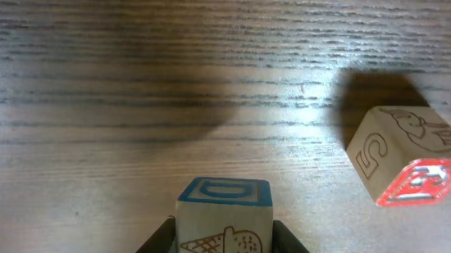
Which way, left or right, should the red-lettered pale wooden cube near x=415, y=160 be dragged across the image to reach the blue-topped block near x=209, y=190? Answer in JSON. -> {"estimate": "left"}
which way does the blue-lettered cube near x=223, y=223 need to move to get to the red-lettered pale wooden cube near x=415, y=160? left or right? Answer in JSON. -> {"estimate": "right"}
